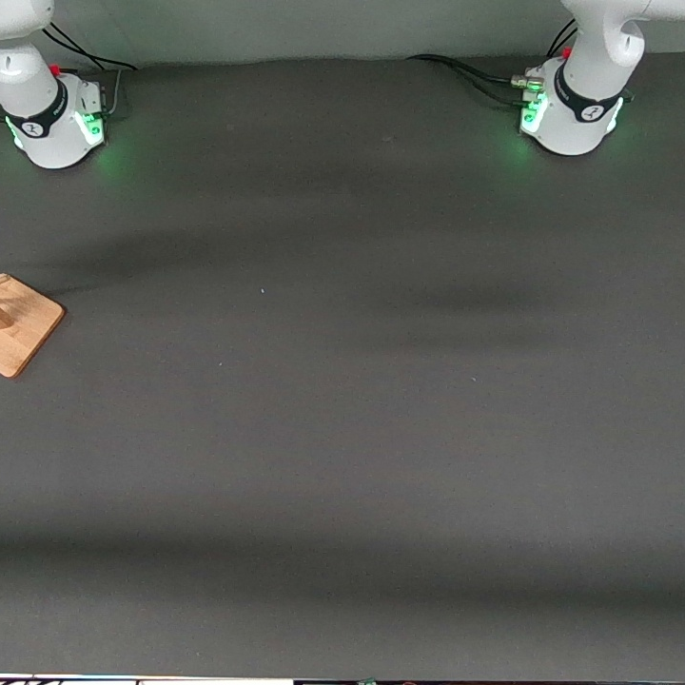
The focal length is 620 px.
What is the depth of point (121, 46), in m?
1.339
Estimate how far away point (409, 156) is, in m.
1.237
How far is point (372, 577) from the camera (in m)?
0.972
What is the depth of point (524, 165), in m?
1.220
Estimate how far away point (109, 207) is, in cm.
122.6
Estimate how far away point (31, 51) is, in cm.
107.4
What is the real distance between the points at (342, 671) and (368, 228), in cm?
76.0
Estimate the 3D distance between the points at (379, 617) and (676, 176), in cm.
99.3
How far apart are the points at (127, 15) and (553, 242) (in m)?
0.956
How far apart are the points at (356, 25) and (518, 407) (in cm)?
83.1
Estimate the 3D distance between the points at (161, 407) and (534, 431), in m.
0.636
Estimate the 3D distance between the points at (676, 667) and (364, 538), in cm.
48.5
